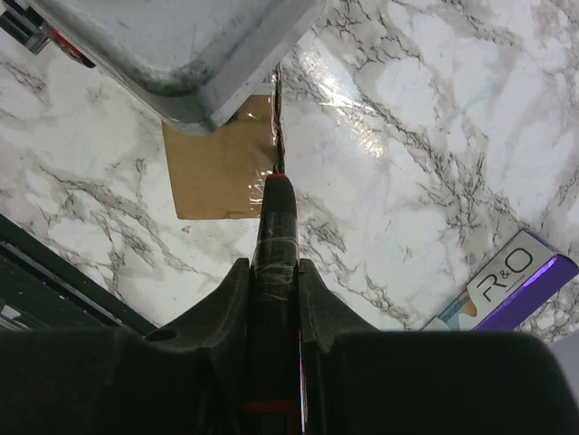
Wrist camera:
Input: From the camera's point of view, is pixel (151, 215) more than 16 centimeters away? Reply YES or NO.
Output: YES
